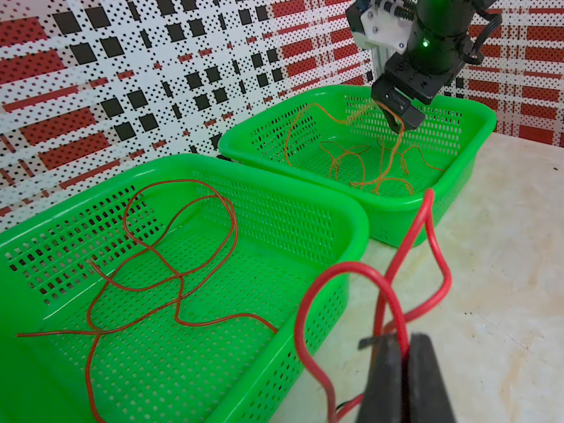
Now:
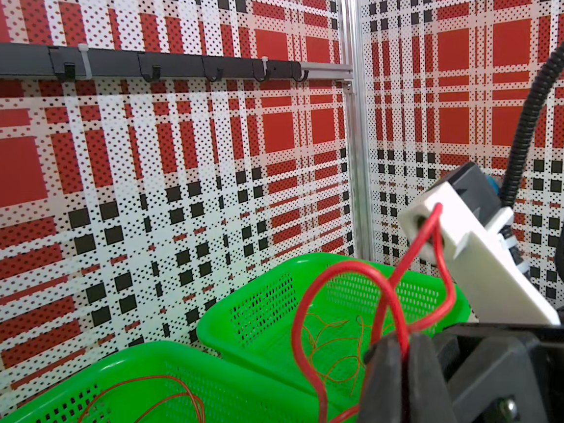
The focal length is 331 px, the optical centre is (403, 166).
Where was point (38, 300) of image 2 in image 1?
[56, 108]
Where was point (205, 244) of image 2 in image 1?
[214, 68]
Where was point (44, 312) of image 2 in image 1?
[66, 121]
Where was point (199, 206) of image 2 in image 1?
[198, 23]
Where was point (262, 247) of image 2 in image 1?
[277, 78]
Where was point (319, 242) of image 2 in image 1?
[337, 79]
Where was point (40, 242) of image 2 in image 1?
[34, 46]
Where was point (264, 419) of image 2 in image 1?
[286, 211]
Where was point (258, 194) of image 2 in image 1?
[262, 16]
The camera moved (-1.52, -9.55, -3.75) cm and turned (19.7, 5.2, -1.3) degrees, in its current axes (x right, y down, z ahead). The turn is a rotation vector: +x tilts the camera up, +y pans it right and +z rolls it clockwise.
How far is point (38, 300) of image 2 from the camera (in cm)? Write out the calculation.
Same point in image 1: (56, 108)
Lens distortion: small, but non-square pixels can throw off triangulation
Depth by eye ~ 40.4 cm
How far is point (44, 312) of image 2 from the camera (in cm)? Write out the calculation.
Same point in image 1: (66, 121)
Lens distortion: small, but non-square pixels can throw off triangulation
Depth by eye ~ 41.0 cm
